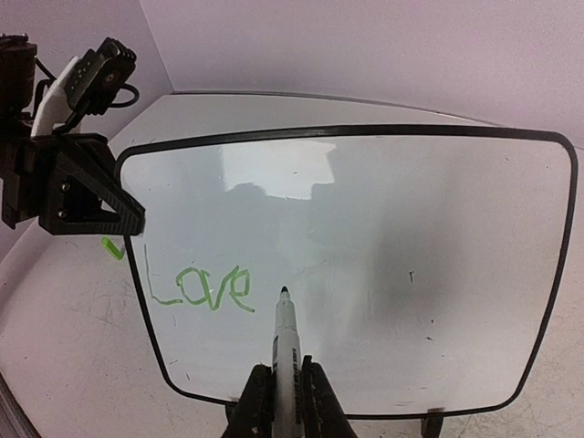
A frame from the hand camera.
### Depth-wise, which is further back, the white marker at [285, 351] or the surface at [122, 24]?
The surface at [122, 24]

### What's the depth to the surface at [50, 144]?
16.8 centimetres

### What depth would a depth sensor at the camera report for the surface at [236, 386]?
22.1 centimetres

### camera to the surface at [110, 47] distance pls
16.2 centimetres

### Guess how far the surface at [116, 41] is from the lens.
16.9 centimetres

### The surface at [120, 51] is how far from the camera?
16.6 centimetres

### does the surface at [395, 121] sit further than 37 centimetres away from the lens
Yes or no?
Yes

